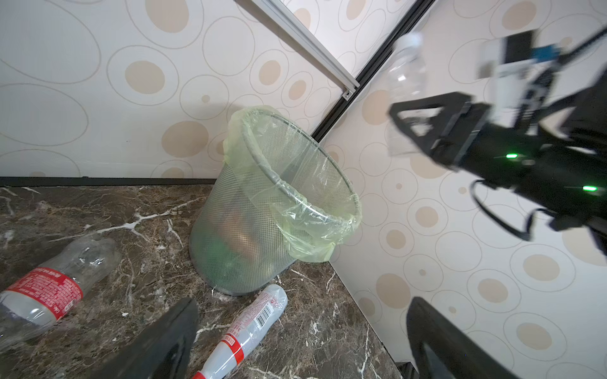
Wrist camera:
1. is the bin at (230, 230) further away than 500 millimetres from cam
Nope.
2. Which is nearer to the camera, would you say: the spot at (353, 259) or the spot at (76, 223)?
The spot at (76, 223), I think.
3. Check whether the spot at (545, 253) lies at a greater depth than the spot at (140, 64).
Yep.
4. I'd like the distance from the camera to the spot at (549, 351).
Roughly 494 millimetres.
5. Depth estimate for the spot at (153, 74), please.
Somewhere near 373 millimetres.
